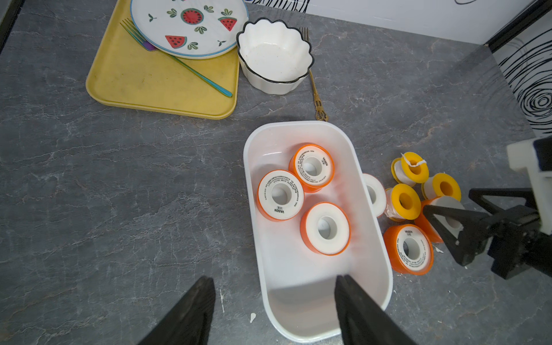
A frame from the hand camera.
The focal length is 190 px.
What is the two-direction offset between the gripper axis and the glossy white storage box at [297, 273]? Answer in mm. right 34 mm and down 155 mm
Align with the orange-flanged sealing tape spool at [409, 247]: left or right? right
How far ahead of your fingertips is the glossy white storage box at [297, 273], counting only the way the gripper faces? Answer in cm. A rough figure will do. about 12 cm
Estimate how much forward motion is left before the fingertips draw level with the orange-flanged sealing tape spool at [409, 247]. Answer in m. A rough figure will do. about 0.17 m
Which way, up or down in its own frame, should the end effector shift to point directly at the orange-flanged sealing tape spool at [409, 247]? down
